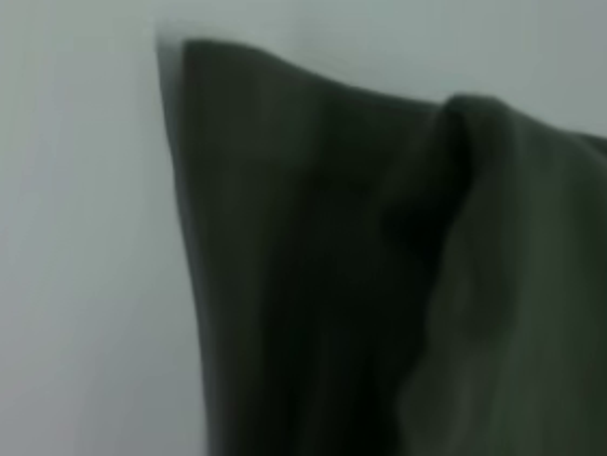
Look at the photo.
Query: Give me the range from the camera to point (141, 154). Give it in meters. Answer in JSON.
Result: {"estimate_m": 0.222}
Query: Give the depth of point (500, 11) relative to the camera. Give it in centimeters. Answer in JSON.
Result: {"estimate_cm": 29.4}
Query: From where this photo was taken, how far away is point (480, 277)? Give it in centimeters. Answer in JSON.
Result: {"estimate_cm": 22.6}
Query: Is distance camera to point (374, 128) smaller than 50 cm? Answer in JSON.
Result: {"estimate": true}
